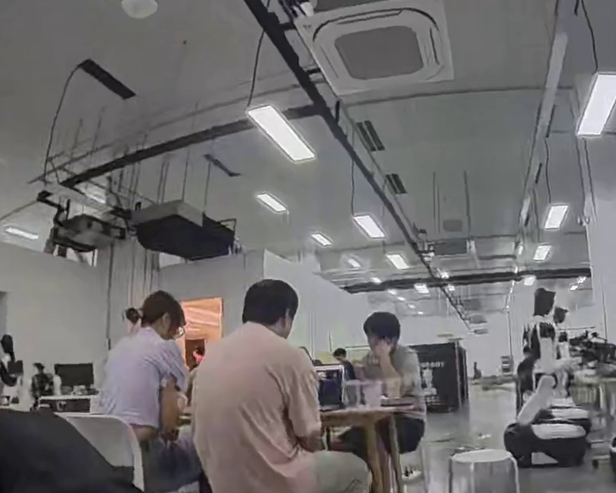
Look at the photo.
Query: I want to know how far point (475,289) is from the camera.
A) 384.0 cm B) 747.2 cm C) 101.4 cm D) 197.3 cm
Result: B) 747.2 cm
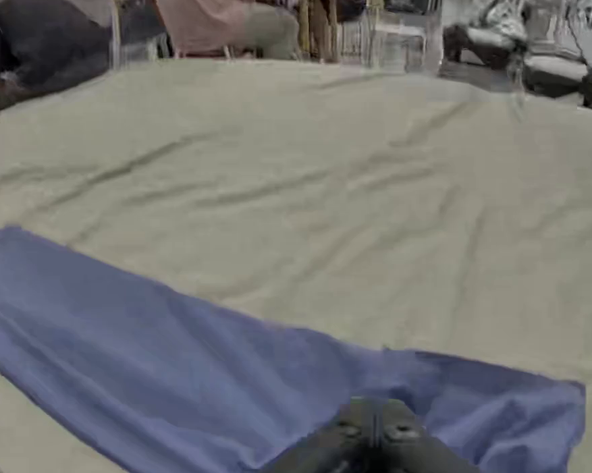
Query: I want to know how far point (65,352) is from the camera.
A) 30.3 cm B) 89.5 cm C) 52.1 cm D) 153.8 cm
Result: A) 30.3 cm
